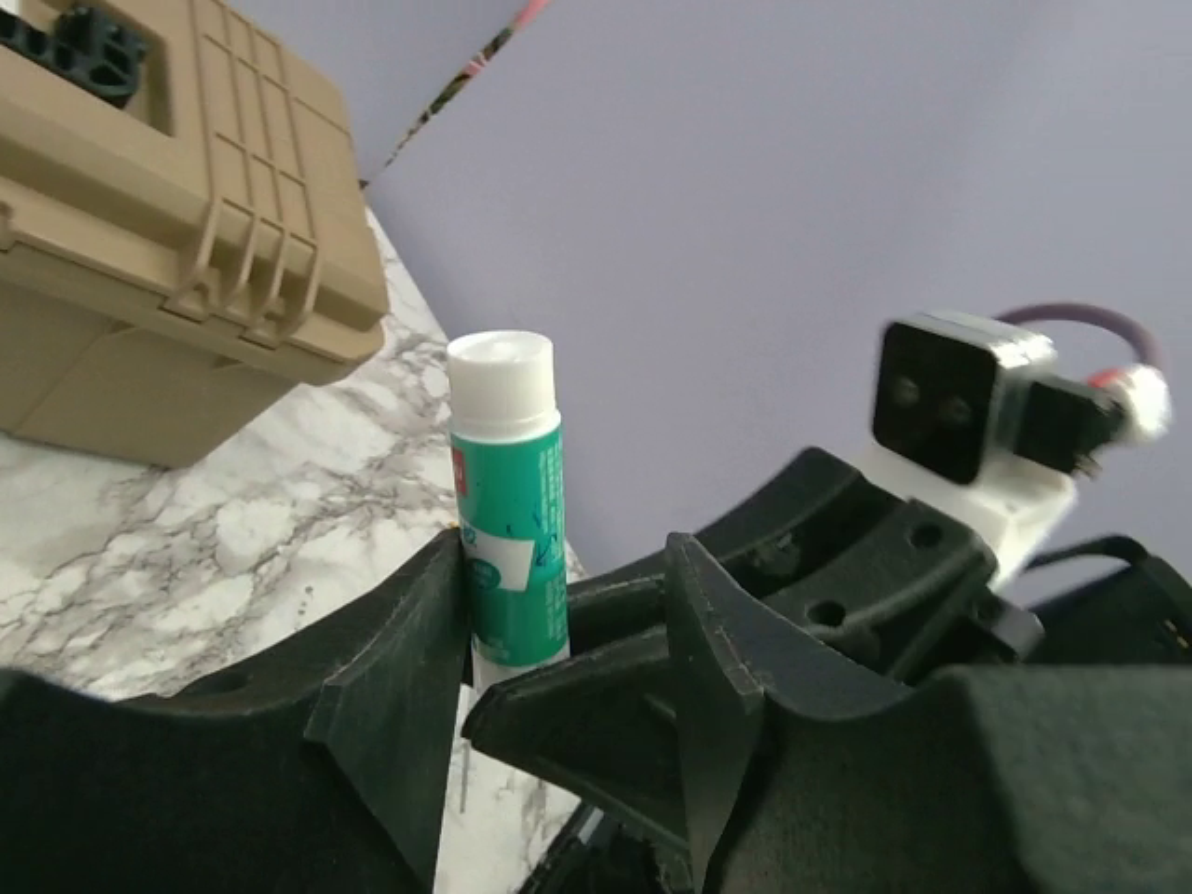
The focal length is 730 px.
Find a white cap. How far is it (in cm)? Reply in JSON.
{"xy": [498, 371], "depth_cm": 11.9}
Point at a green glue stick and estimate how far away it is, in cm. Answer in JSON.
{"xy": [507, 423], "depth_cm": 12.2}
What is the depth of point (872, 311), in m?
0.73
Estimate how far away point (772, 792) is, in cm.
6.4
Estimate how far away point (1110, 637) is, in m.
0.21
